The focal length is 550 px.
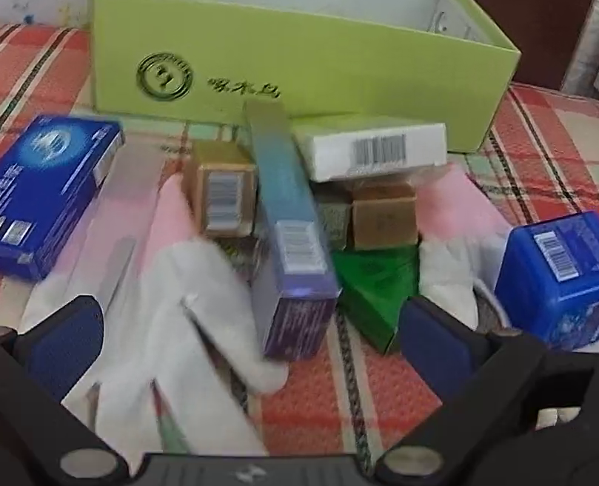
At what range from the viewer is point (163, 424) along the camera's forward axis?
20.6cm

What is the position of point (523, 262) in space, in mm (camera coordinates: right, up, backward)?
(108, -12, -252)

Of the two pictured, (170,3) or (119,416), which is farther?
(170,3)

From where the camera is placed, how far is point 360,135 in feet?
0.792

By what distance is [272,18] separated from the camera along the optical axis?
301 millimetres

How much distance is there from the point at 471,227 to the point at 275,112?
0.420 ft

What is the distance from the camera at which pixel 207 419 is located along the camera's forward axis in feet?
0.676

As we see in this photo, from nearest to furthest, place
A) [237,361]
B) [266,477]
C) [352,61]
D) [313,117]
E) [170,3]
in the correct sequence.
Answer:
[266,477] → [237,361] → [170,3] → [352,61] → [313,117]

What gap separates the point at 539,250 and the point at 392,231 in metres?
0.074

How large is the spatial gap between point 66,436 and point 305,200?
0.172 meters

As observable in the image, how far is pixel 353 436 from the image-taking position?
223mm

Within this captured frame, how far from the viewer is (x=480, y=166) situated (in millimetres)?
394

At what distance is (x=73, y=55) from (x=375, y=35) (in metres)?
0.234

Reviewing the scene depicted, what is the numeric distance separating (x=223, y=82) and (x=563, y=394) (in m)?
0.287

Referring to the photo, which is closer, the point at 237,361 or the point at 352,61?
the point at 237,361

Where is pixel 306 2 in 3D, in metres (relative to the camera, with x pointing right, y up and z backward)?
(0.008, 0.208, -0.446)

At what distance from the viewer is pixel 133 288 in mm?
243

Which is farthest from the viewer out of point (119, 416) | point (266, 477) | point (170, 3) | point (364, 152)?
point (170, 3)

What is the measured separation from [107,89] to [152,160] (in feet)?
0.218

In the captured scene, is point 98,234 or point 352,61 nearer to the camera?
point 98,234

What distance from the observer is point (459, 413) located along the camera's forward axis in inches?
3.01

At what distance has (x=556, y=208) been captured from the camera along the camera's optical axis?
14.80 inches

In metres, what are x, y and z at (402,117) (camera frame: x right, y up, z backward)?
(0.070, 0.084, -0.361)
